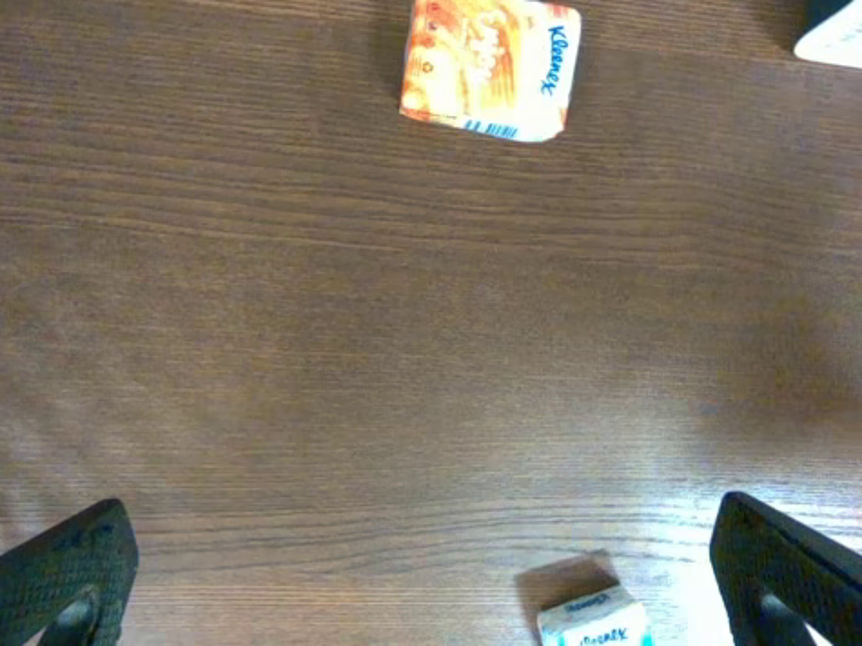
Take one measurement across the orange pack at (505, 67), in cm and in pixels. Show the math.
Real size ≈ 7.5 cm
Edges: (406, 49), (572, 79)
Apparent size = sqrt((572 - 406)^2 + (79 - 49)^2) = 169 px
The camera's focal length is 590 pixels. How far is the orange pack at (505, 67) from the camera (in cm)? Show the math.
Depth = focal length * real size / apparent size = 590 * 7.5 / 169 = 26.2 cm
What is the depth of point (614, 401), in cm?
31.3
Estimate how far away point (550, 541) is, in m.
0.319
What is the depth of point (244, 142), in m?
0.274
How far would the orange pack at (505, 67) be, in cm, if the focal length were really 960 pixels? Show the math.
Depth = focal length * real size / apparent size = 960 * 7.5 / 169 = 42.6 cm
